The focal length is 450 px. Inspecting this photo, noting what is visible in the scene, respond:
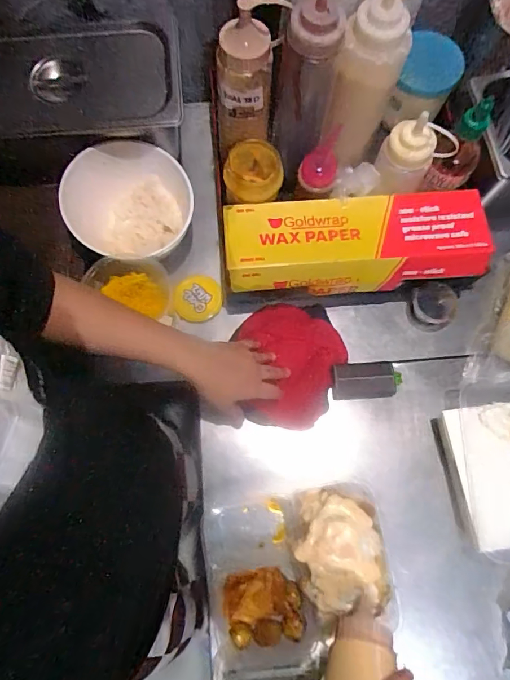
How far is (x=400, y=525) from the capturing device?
22.59 inches

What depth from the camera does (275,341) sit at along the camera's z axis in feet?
2.053

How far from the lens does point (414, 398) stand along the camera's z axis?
0.615 m

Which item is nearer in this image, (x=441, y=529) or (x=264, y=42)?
(x=264, y=42)

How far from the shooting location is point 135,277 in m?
0.599

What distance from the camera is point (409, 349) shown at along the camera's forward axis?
2.088ft

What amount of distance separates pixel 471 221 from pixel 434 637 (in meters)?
0.524

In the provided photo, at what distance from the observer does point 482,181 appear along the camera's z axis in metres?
0.728

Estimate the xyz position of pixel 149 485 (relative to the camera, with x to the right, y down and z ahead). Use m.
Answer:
(-0.154, 0.213, 0.650)

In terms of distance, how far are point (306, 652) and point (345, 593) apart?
0.312ft

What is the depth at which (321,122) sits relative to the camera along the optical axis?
0.562 meters

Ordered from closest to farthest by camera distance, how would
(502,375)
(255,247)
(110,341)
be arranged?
1. (110,341)
2. (255,247)
3. (502,375)

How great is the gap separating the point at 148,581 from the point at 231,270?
1.378 feet

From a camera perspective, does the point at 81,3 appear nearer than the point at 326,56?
No

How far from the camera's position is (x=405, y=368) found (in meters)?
0.626

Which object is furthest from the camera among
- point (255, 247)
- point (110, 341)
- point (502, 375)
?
point (502, 375)

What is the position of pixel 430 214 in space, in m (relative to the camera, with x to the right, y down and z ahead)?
(0.227, -0.163, 0.578)

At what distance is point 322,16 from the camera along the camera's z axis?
0.435 m

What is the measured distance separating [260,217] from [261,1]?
0.222 meters

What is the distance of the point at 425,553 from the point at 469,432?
16.6 cm

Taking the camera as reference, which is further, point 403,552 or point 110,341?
point 403,552

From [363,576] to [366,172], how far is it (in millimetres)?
492

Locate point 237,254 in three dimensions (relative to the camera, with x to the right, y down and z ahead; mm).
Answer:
(-21, -106, 550)
